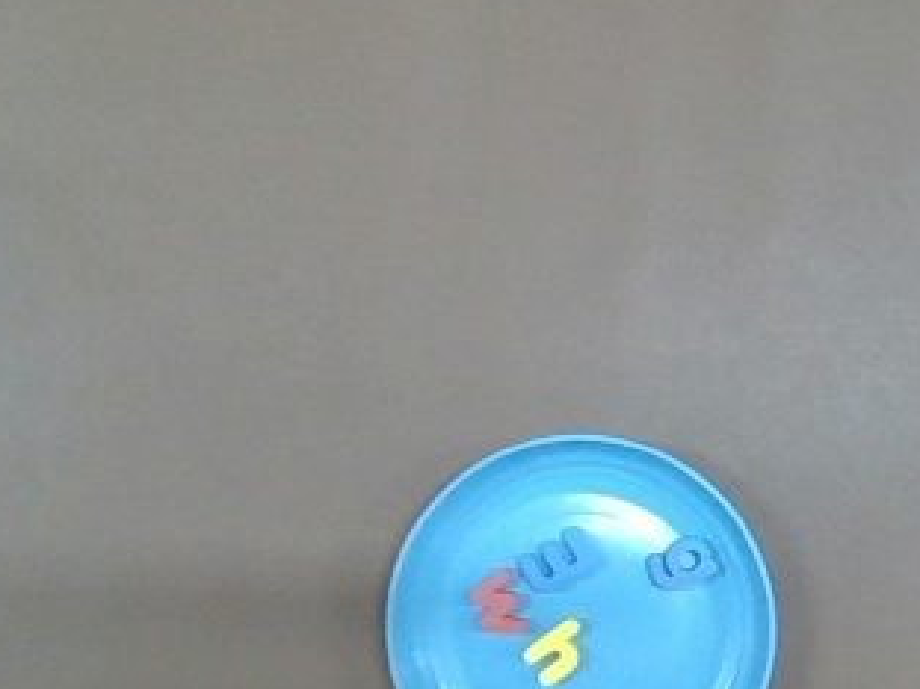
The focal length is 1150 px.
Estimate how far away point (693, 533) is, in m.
0.591
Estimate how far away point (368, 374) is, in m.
0.603
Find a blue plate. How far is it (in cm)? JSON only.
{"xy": [581, 598], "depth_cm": 59.5}
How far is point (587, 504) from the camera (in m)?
0.593
